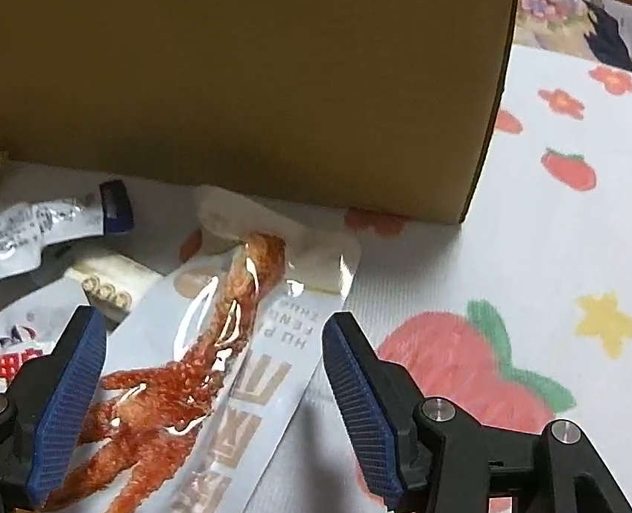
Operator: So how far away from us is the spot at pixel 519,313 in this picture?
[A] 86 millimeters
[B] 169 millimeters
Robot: B
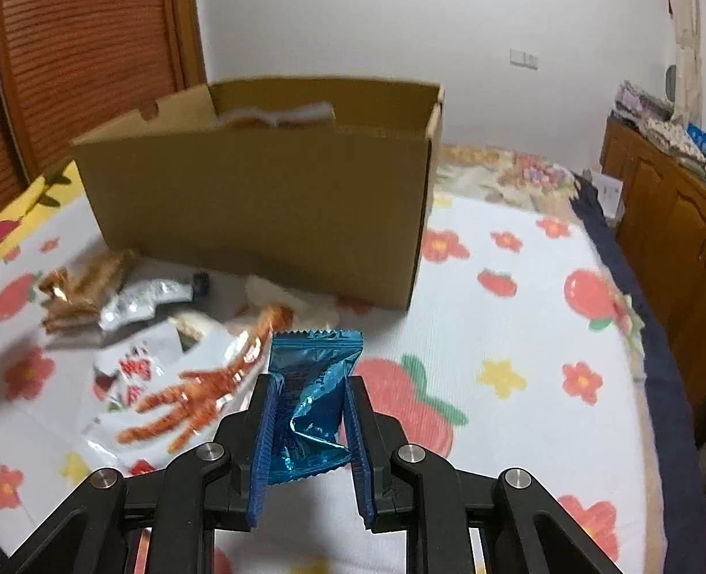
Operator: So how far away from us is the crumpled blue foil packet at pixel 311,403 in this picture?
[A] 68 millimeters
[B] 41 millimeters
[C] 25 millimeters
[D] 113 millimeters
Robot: D
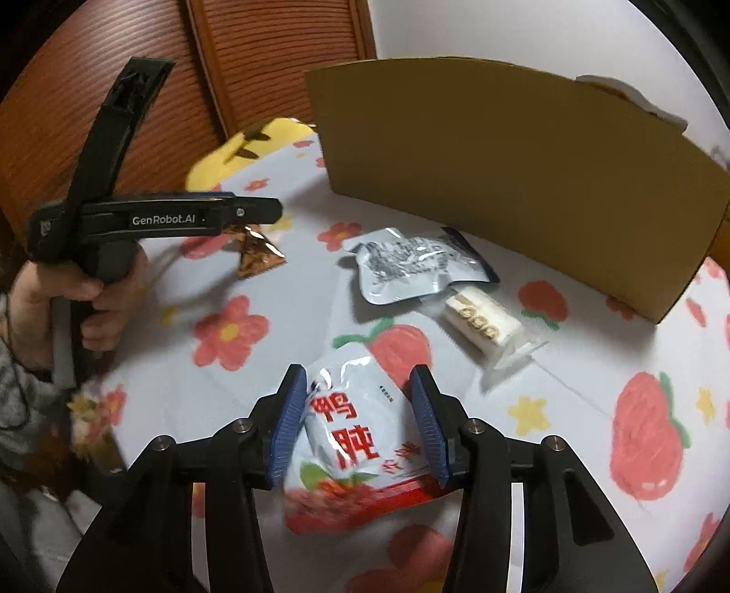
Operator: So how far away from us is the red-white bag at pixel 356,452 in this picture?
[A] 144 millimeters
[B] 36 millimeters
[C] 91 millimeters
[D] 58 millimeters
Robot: C
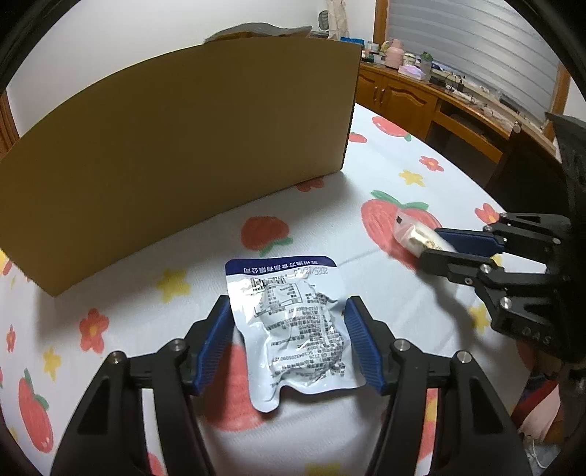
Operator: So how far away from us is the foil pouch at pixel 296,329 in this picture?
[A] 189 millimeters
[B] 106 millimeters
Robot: B
